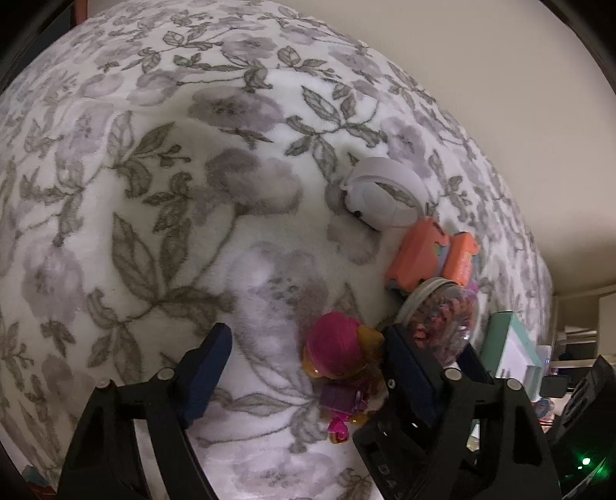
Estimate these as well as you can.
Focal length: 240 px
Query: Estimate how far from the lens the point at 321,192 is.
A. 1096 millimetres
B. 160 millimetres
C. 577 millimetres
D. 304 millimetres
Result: B
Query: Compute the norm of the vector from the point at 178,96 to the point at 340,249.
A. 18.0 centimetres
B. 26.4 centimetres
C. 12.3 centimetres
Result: A
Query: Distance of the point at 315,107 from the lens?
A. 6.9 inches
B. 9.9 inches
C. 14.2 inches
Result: A
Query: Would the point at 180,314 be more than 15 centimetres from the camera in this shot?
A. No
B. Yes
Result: A
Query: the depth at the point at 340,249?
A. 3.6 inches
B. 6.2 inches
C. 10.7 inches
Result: B
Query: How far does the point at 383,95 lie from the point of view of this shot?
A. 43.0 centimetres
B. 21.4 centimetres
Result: B
